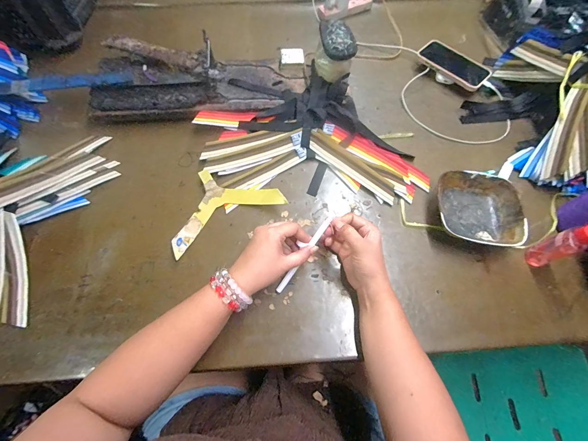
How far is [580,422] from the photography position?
1.913ft

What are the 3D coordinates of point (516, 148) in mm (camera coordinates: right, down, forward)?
(426, -139, 525)

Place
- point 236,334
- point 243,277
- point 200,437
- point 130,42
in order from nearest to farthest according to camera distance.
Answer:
1. point 200,437
2. point 243,277
3. point 236,334
4. point 130,42

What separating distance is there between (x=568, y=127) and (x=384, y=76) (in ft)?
1.123

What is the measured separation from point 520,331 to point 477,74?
1.716ft

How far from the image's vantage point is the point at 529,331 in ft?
1.272

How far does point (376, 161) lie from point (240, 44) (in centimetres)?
47.7

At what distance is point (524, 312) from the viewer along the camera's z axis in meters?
0.400

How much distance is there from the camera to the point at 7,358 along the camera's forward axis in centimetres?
37.3

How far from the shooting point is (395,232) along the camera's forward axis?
1.495 feet

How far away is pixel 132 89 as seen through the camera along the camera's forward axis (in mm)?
532

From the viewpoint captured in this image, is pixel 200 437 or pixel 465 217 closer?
pixel 200 437

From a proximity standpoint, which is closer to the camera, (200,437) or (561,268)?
(200,437)

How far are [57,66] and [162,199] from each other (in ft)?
1.734

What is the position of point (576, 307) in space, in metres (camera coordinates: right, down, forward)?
(0.415, 0.128, 0.403)

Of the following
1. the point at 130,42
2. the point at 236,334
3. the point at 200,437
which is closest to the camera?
the point at 200,437

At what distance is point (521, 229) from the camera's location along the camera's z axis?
0.421 m

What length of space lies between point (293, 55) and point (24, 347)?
0.679m

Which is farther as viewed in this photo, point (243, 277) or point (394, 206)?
point (394, 206)

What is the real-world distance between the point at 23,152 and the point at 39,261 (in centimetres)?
26.0

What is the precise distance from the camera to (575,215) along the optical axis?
0.435 meters

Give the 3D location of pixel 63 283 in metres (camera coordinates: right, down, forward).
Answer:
(-0.351, 0.095, 0.417)

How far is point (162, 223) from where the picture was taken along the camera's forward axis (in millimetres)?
458
